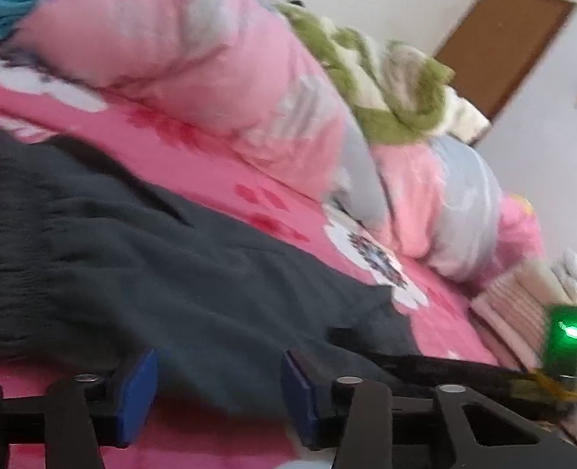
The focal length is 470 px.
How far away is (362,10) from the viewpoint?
2.63 meters

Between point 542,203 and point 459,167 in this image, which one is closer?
point 459,167

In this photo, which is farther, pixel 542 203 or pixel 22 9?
pixel 542 203

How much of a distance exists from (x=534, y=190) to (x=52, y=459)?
2.19 m

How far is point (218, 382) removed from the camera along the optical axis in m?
0.21

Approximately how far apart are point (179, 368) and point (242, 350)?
4.6 cm

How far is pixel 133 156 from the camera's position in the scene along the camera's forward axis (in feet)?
1.49

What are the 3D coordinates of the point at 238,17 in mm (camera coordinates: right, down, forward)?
(-58, -282, 566)

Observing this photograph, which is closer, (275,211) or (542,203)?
(275,211)

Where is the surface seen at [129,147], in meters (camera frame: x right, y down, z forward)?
(-0.164, -0.092, 0.468)

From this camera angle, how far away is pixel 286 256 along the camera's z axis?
1.471ft

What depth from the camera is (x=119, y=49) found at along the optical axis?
495mm

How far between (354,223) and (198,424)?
64.6 centimetres

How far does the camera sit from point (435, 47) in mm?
2867

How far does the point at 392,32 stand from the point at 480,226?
2222mm

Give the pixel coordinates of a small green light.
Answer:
(568,332)

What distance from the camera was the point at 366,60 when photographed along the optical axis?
0.76m

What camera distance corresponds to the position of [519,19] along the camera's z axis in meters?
2.33
